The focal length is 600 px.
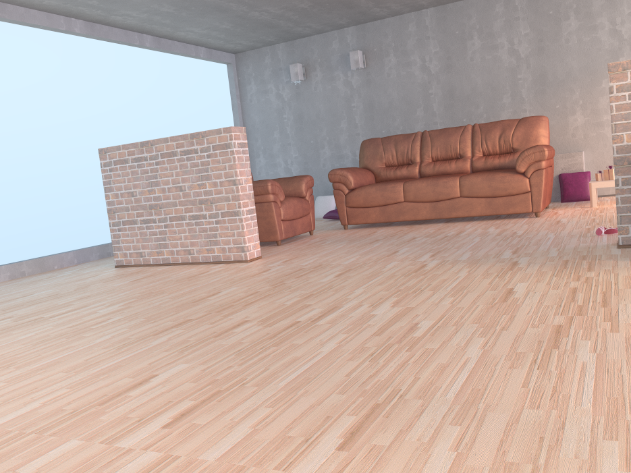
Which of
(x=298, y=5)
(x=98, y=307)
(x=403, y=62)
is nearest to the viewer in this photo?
(x=98, y=307)

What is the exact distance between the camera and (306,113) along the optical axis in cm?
828

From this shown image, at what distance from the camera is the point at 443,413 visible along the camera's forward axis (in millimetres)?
1500

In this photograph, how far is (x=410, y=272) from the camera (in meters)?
3.48

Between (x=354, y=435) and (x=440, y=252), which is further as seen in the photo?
(x=440, y=252)

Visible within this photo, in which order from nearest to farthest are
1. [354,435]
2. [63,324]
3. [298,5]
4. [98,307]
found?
[354,435] < [63,324] < [98,307] < [298,5]

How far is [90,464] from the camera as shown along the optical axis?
1.43m

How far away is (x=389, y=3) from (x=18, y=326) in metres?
5.47

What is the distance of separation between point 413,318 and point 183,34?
5.84 metres

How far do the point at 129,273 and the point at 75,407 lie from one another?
121 inches

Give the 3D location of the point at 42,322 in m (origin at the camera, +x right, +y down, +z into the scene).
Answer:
(-1.48, 0.46, 3.21)

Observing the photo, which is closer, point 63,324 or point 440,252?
point 63,324

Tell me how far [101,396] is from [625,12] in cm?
672

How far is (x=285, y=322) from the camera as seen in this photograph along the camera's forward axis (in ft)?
8.55

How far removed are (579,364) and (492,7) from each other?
6.24 meters

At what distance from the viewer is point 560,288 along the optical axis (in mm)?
2684

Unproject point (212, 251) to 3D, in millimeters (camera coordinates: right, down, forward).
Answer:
(-832, 119, 4802)

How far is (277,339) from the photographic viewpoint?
7.71 ft

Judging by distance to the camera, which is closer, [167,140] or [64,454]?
[64,454]

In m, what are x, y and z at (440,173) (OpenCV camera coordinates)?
(1.33, -0.68, 6.40)

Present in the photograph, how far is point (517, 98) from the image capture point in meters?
7.06

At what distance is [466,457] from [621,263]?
2.21m

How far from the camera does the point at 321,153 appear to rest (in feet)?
27.1
